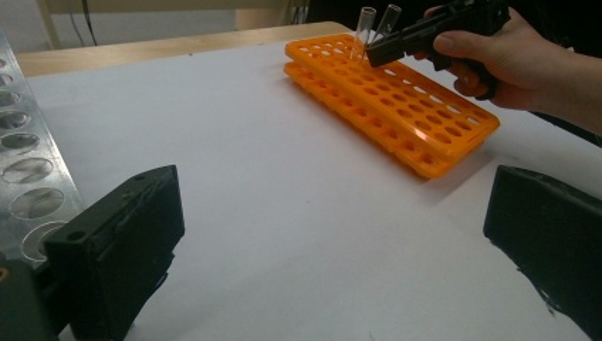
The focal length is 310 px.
the spot at (217,114) depth estimate	0.334 m.
direct distance the spot at (249,242)–the rack seen at (418,121)	0.201 m.
the rack seen at (418,121) camera depth	0.305 m.
